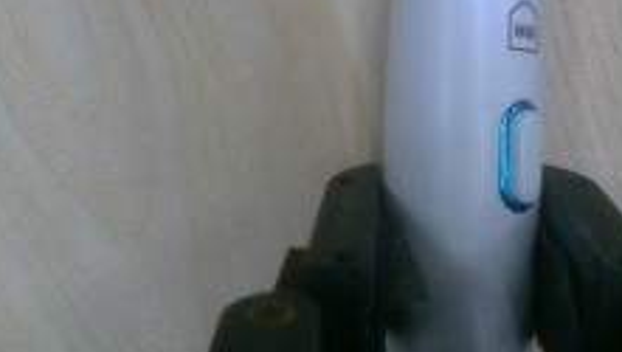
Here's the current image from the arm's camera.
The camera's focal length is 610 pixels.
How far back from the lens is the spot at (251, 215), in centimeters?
11.3 cm.
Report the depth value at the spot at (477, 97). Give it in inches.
3.3 in.
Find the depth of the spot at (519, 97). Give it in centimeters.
8.3 cm.
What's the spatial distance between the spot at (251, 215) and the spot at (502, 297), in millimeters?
48 mm.
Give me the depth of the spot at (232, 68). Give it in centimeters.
10.9 cm.
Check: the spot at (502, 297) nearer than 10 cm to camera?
Yep.
